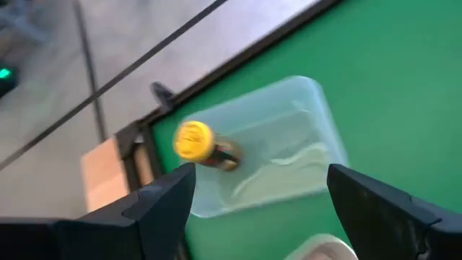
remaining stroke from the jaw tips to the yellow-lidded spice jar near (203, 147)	163 mm
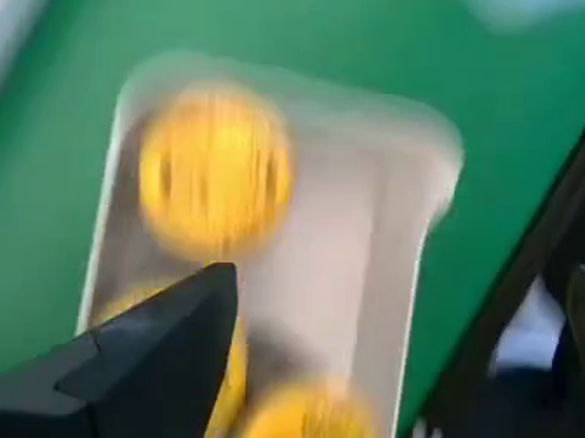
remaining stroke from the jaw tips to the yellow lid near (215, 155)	71 mm
